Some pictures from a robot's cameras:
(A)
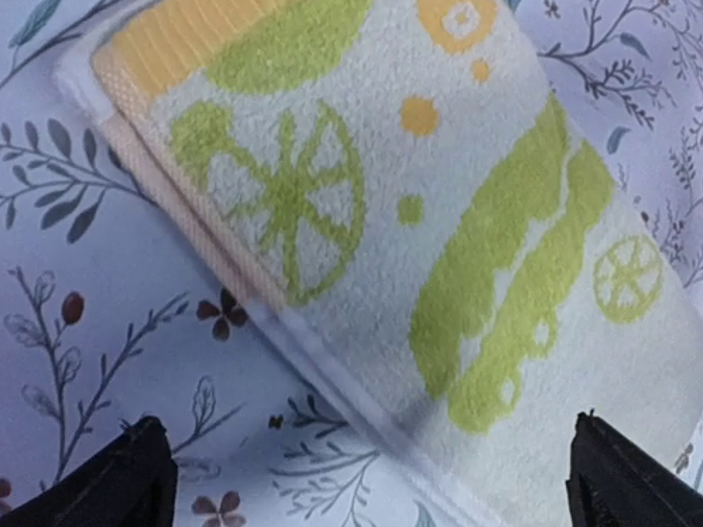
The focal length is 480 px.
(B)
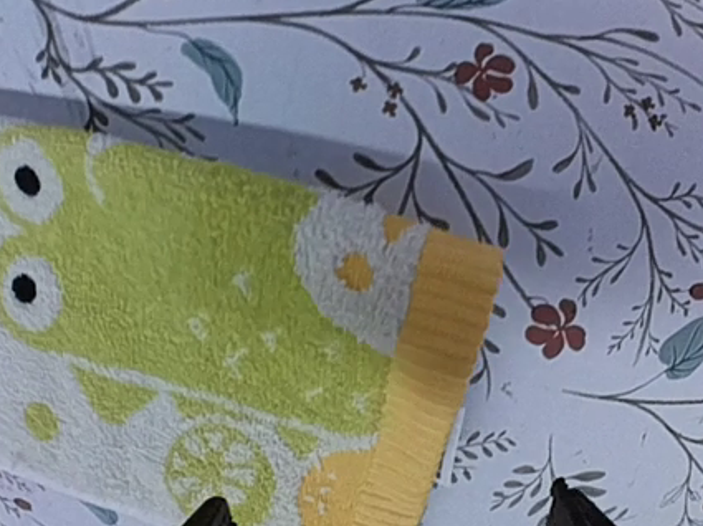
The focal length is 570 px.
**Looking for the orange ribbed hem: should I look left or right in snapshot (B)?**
right

